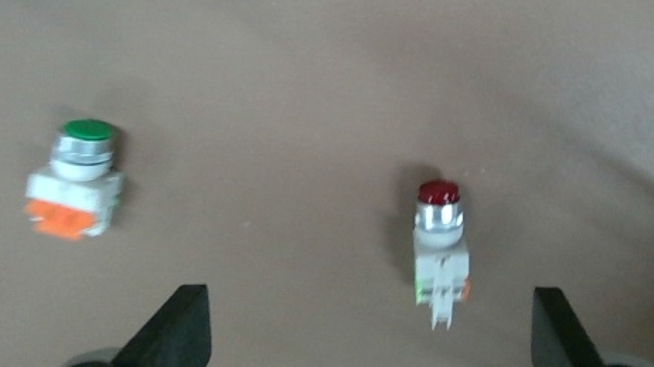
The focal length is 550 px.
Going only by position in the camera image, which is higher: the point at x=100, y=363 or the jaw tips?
The jaw tips
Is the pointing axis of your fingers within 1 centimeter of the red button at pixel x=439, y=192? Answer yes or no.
No
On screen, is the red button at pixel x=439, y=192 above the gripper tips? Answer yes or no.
Yes
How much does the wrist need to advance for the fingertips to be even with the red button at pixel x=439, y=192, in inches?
6.2
